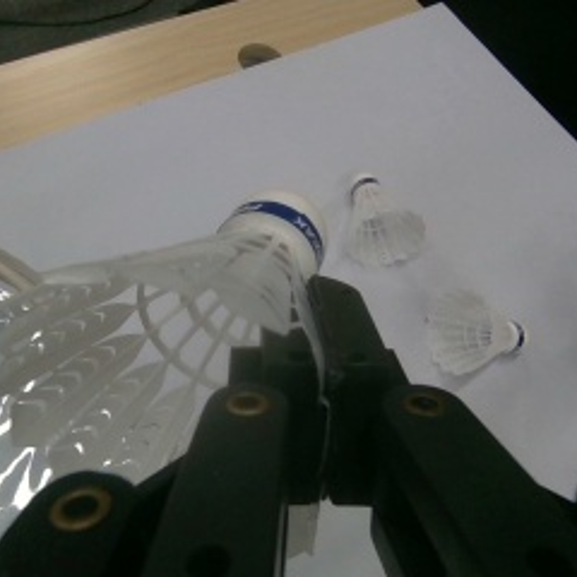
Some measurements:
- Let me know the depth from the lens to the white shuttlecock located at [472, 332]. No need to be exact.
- 17 inches
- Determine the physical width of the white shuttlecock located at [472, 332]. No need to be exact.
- 2 inches
